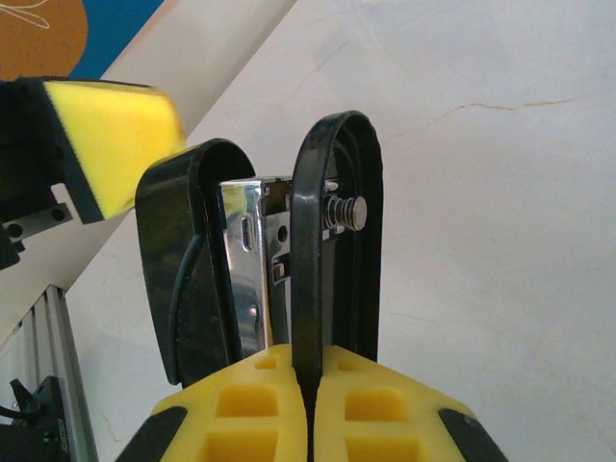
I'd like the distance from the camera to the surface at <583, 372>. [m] 0.166 meters.
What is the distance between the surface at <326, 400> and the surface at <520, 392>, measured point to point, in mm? They're about 153 millimeters apart.
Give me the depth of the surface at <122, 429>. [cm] Approximately 32.6 centimeters.
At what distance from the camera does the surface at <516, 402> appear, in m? Maybe 0.174 meters.
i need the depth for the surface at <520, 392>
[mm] About 176 millimeters from the camera.
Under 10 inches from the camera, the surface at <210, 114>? no
